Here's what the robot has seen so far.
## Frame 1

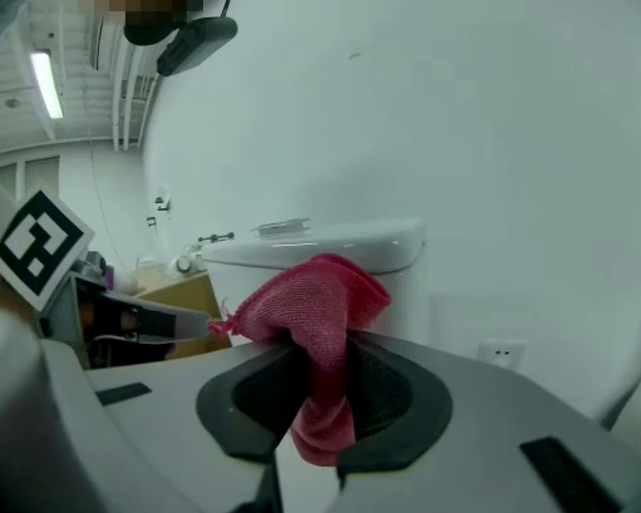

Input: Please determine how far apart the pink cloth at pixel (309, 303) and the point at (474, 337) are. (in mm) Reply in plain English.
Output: It comes to 344 millimeters.
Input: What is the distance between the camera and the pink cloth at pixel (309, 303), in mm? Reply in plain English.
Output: Maybe 93 millimeters.
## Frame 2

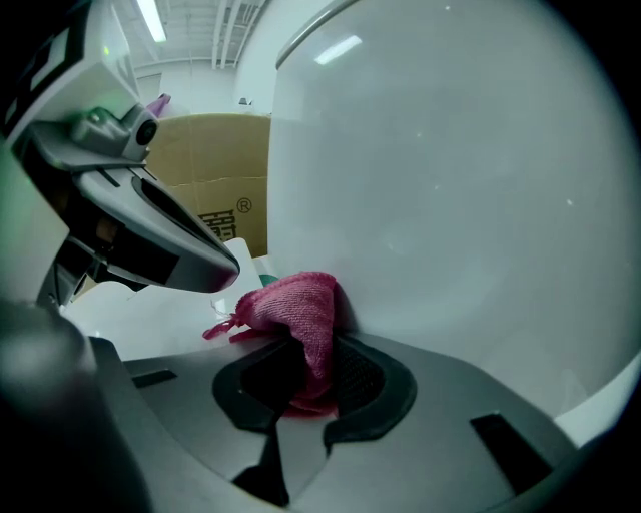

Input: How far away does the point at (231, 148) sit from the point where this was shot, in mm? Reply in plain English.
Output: Roughly 229 millimeters.
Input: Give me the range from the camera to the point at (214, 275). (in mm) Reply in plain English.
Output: It's 79 millimeters away.
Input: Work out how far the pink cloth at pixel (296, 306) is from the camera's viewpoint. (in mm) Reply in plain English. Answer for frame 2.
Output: 92 millimeters or so.
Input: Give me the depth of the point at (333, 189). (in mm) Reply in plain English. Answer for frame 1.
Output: Roughly 367 millimeters from the viewpoint.
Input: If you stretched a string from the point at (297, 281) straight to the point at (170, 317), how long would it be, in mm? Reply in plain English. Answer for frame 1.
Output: Looks like 120 millimeters.
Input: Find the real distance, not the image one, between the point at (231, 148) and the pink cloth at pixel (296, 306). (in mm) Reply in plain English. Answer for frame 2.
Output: Somewhere around 312 millimeters.
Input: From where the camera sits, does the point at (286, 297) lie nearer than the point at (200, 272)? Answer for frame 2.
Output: no
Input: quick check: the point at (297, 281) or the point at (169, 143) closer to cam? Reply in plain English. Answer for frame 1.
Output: The point at (297, 281).
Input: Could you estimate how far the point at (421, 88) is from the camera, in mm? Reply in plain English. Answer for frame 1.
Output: Approximately 211 millimeters.
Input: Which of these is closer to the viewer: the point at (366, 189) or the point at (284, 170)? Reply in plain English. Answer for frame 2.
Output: Should be the point at (366, 189).
